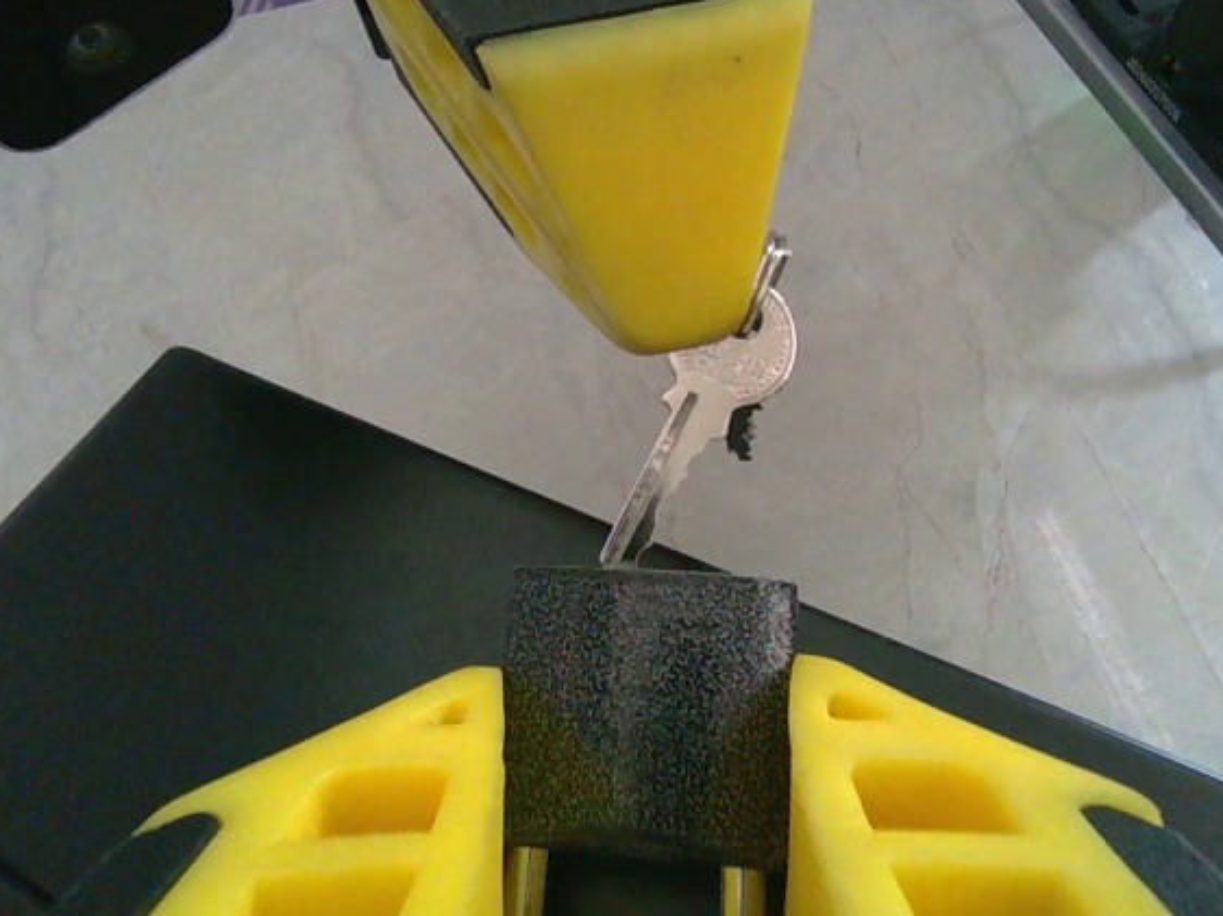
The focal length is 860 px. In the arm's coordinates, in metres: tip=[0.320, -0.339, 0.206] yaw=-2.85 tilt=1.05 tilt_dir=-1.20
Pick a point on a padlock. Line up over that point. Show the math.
Padlock: pixel (649, 710)
Going straight down, the gripper lands at: (647, 719)
Error right in the image ≈ 0.002 m
Error up in the image ≈ -0.002 m
Image right, in the arm's axes = (cos(yaw), sin(yaw)) = (cos(-2.85), sin(-2.85)) = (-0.958, -0.287)
Image up, in the arm's axes = (-sin(yaw), cos(yaw)) = (0.287, -0.958)
Move = error right × image right + error up × image up = 0.002 × (-0.958, -0.287) + (-0.002) × (0.287, -0.958) = (-0.002, 0.001) m
New position = tip + move = (0.320, -0.339) + (-0.002, 0.001) = (0.318, -0.338) m
Distance to move = √((-0.002)² + 0.001²) = 0.002 m
Lined up before moving (within 0.02 m)? 0.002 < 0.02, so yes
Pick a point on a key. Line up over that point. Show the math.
Key: pixel (695, 427)
Going straight down, the gripper lands at: (647, 719)
Error right in the image ≈ 0.008 m
Error up in the image ≈ 0.030 m
Image right, in the arm's axes = (cos(yaw), sin(yaw)) = (cos(-2.85), sin(-2.85)) = (-0.958, -0.287)
Image up, in the arm's axes = (-sin(yaw), cos(yaw)) = (0.287, -0.958)
Move = error right × image right + error up × image up = 0.008 × (-0.958, -0.287) + 0.030 × (0.287, -0.958) = (0.001, -0.031) m
New position = tip + move = (0.320, -0.339) + (0.001, -0.031) = (0.321, -0.370) m
Distance to move = √(0.001² + (-0.031)²) = 0.031 m
Lined up before moving (within 0.02 m)? 0.031 ≥ 0.02, so no
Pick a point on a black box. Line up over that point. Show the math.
Black box: pixel (218, 566)
Going straight down, the gripper lands at: (647, 719)
Error right in the image ≈ -0.063 m
Error up in the image ≈ 0.025 m
Image right, in the arm's axes = (cos(yaw), sin(yaw)) = (cos(-2.85), sin(-2.85)) = (-0.958, -0.287)
Image up, in the arm's axes = (-sin(yaw), cos(yaw)) = (0.287, -0.958)
Move = error right × image right + error up × image up = -0.063 × (-0.958, -0.287) + 0.025 × (0.287, -0.958) = (0.068, -0.006) m
New position = tip + move = (0.320, -0.339) + (0.068, -0.006) = (0.388, -0.345) m
Distance to move = √(0.068² + (-0.006)²) = 0.068 m
Lined up before moving (within 0.02 m)? 0.068 ≥ 0.02, so no
